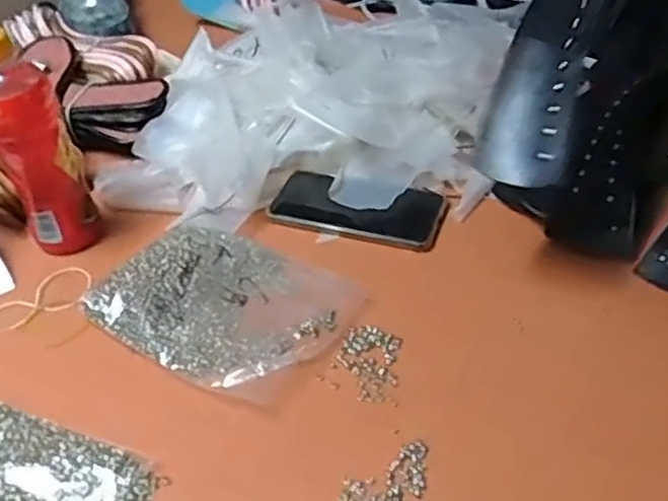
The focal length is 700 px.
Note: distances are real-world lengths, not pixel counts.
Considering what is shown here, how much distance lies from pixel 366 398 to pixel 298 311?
0.098 m

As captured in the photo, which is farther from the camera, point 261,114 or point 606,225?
point 261,114

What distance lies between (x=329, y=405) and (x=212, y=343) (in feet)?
0.366

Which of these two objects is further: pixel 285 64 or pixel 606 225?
pixel 285 64

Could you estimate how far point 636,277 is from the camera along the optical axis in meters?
0.541

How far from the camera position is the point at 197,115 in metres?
0.707

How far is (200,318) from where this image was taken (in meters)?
0.560

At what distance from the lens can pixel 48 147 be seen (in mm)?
572

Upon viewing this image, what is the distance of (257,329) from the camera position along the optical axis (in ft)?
1.817

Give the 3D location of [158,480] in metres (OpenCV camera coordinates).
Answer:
(-0.117, 0.153, 0.459)

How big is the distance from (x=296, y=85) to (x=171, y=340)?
0.293 meters

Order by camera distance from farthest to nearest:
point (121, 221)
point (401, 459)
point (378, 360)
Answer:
point (121, 221) > point (378, 360) > point (401, 459)

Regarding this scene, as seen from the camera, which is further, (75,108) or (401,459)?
(75,108)

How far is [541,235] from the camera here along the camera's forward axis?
1.913ft

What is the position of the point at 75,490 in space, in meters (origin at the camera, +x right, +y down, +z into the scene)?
(-0.168, 0.156, 0.446)

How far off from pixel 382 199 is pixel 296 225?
0.270 feet

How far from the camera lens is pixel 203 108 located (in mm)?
709

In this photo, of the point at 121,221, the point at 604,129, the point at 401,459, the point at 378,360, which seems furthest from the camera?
the point at 121,221

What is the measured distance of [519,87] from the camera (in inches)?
19.47

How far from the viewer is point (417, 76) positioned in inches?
26.38

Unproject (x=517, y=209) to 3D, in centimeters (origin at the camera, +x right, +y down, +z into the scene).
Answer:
(15.7, -3.5, 60.7)

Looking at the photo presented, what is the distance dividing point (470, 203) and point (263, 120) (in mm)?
222

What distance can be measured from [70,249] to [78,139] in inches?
6.50
